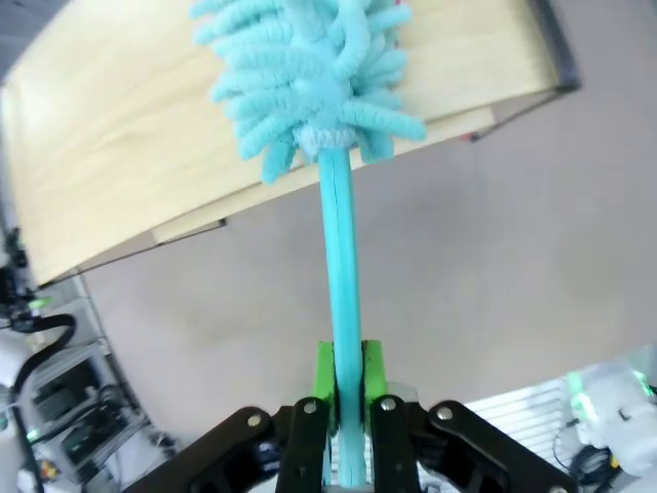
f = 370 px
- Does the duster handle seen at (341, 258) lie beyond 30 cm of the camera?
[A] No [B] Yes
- A
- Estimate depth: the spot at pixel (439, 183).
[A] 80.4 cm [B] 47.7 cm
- B
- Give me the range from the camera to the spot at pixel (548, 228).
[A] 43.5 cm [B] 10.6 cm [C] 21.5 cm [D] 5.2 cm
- A
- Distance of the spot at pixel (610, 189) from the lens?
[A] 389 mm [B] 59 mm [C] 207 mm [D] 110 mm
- A
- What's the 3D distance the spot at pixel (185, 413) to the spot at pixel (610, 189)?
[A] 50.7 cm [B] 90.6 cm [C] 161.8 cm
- B
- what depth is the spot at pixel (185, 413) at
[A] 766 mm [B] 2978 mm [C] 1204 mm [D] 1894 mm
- A
